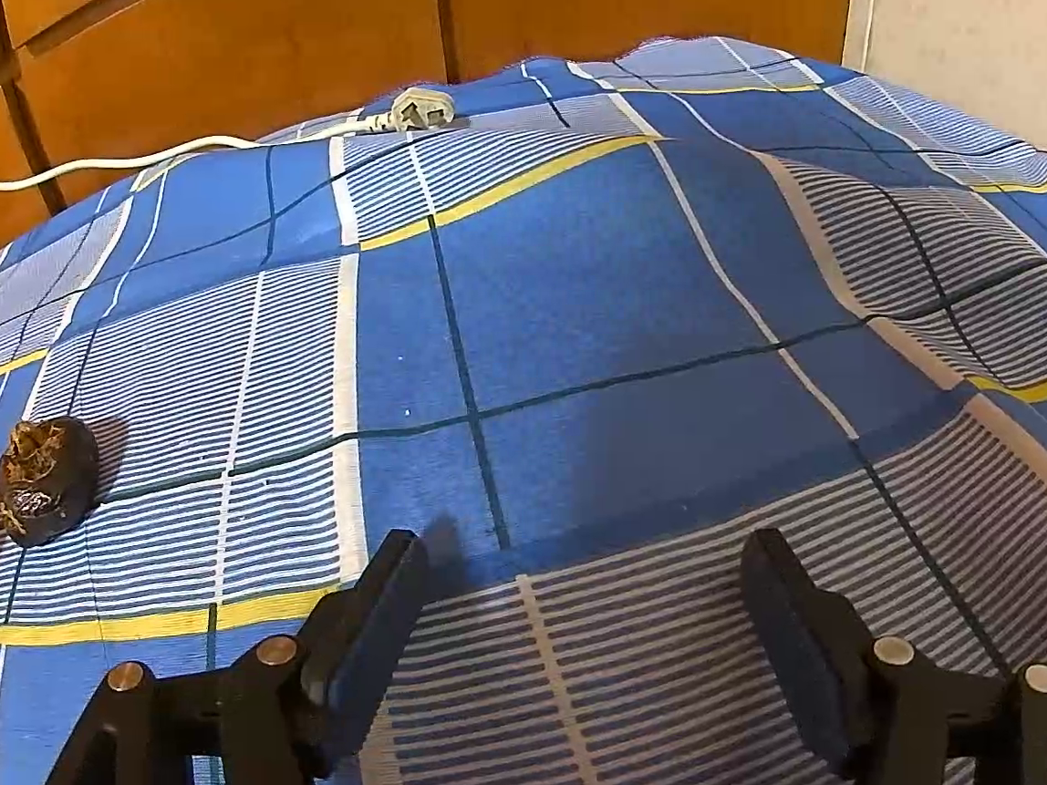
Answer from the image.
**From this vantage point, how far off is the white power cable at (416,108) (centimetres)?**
28.7

